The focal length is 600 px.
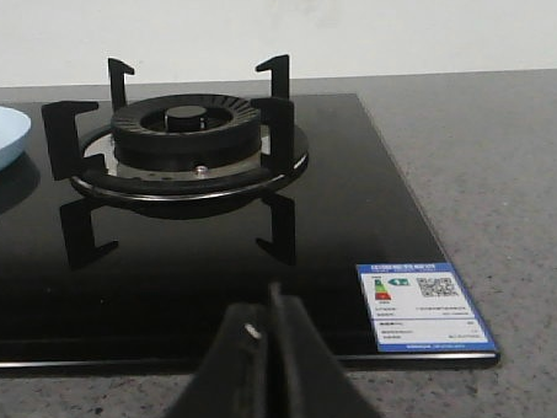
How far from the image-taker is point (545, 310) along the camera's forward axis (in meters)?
0.278

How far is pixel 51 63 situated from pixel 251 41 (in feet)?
0.769

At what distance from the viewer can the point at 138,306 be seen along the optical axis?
272 mm

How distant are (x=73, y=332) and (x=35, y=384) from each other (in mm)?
27

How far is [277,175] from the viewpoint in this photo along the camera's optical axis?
395 millimetres

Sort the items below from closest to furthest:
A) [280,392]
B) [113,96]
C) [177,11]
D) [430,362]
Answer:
[280,392] → [430,362] → [113,96] → [177,11]

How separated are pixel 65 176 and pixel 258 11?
0.368m

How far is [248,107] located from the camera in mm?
452

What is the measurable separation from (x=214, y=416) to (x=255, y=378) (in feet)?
0.037

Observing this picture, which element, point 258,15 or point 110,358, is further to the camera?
point 258,15

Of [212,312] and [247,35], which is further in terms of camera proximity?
[247,35]

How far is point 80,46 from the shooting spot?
68.2cm

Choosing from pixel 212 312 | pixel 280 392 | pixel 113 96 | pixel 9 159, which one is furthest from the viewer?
pixel 113 96

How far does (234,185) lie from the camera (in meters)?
0.378

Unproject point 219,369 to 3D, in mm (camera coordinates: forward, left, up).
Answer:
(89, 9, -23)

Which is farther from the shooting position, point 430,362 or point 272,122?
point 272,122

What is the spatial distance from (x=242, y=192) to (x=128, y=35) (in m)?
0.385

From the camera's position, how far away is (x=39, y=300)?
0.915 feet

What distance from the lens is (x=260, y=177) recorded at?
1.272 ft

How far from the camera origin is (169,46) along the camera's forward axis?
0.686m

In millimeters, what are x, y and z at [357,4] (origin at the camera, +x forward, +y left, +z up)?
(673, -88, 229)

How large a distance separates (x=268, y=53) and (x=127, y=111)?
285mm

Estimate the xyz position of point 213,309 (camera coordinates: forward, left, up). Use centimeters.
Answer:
(26.9, 2.9, -4.4)
